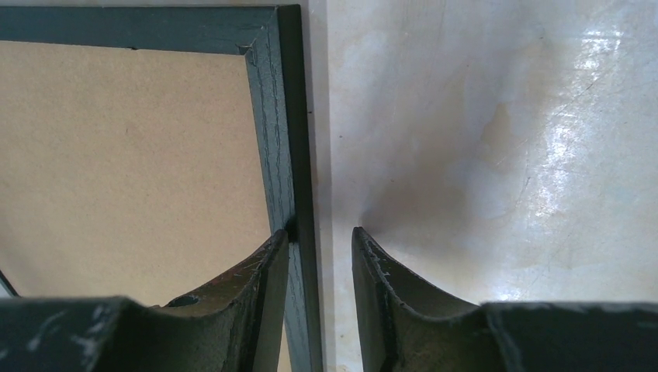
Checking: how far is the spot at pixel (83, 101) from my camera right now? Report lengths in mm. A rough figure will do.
About 181 millimetres from the camera.

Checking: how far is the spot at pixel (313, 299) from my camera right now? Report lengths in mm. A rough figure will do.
About 184 millimetres from the camera.

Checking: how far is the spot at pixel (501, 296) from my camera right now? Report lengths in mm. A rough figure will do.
About 136 millimetres from the camera.

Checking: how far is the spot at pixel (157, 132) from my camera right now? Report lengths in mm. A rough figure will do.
About 170 millimetres from the camera.

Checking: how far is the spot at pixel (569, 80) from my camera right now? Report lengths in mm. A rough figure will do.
About 93 millimetres from the camera.

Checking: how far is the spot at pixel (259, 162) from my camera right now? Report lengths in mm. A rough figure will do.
About 150 millimetres from the camera.

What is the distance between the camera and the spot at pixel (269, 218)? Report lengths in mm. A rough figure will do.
The depth is 164 millimetres.

